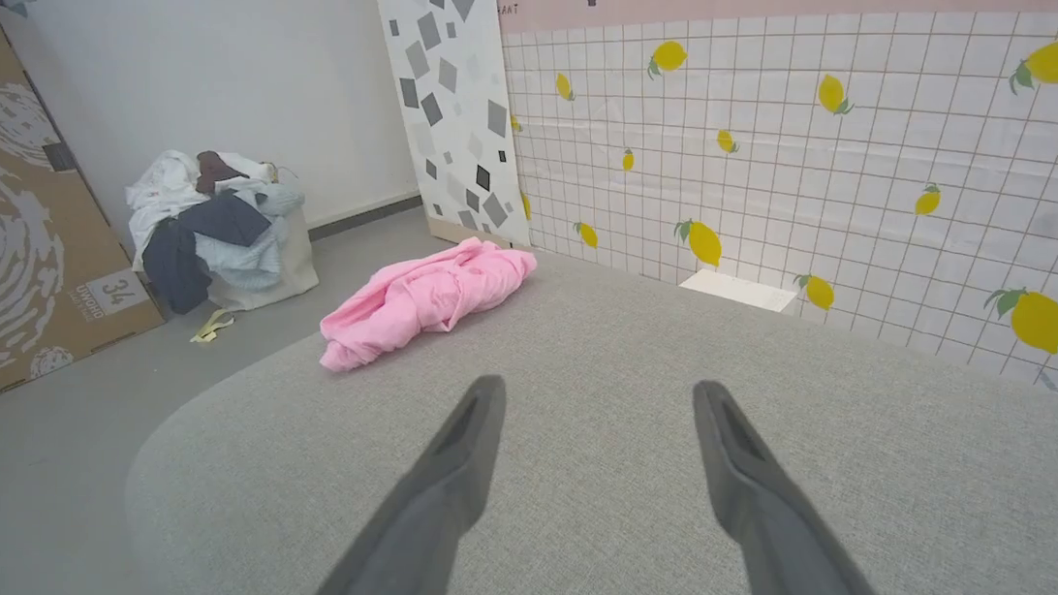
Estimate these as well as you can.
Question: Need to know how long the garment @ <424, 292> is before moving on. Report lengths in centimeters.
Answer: 23.2

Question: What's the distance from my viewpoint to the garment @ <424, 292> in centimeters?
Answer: 45.5

